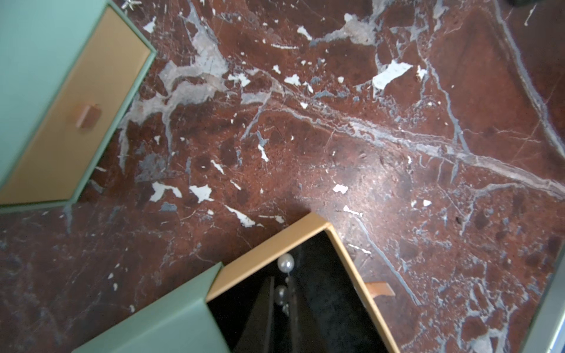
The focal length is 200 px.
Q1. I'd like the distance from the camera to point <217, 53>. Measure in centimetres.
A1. 11.7 centimetres

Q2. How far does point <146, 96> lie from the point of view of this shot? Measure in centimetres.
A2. 11.3 centimetres

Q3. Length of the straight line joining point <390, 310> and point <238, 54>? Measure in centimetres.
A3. 17.1 centimetres

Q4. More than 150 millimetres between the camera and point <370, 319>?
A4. nope

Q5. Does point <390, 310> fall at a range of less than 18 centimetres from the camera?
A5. yep

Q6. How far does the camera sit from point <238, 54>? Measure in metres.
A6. 0.117 metres

